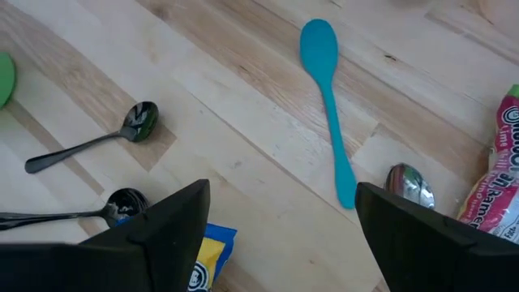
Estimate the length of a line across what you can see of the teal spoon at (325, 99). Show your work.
Physical size ~ 16.9 cm
Edge pixels: (315, 19), (339, 200)
Size in the image = sqrt((339 - 315)**2 + (200 - 19)**2) = 183 px
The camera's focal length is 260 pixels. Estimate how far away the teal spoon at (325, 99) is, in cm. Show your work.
Distance = focal length * physical size / size in the image = 260 * 16.9 / 183 = 24.0 cm
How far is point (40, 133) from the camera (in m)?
0.295
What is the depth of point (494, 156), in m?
0.206
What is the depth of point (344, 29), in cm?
26.3
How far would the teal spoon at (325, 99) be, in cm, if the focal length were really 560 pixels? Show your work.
Distance = focal length * physical size / size in the image = 560 * 16.9 / 183 = 51.7 cm
